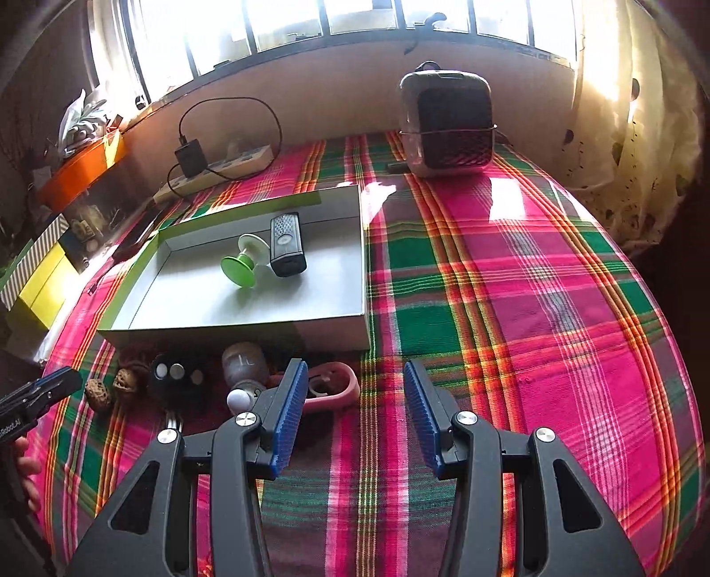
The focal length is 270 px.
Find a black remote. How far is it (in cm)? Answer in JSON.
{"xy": [285, 244], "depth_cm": 20.7}
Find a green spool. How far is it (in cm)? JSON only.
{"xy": [242, 261], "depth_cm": 20.1}
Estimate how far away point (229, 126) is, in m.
0.439
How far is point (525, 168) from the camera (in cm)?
31.1
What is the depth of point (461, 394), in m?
0.135
